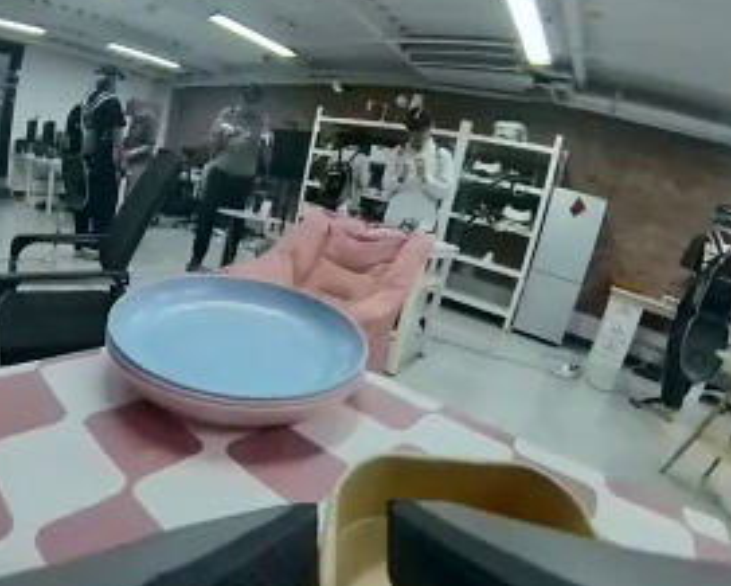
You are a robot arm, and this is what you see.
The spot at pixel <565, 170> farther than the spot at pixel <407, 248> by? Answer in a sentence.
The front-to-back separation from the spot at pixel <407, 248> back to the spot at pixel <565, 170> is 2.31 meters.
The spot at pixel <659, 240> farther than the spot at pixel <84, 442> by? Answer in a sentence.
The front-to-back separation from the spot at pixel <84, 442> back to the spot at pixel <659, 240> is 3.45 meters.
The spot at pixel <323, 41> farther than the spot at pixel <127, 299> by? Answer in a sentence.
The front-to-back separation from the spot at pixel <127, 299> back to the spot at pixel <323, 41> is 4.23 meters.
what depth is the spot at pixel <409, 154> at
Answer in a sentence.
Looking through the camera, the spot at pixel <409, 154> is about 2.75 meters away.
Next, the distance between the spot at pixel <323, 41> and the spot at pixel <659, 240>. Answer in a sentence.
The spot at pixel <323, 41> and the spot at pixel <659, 240> are 4.46 meters apart.
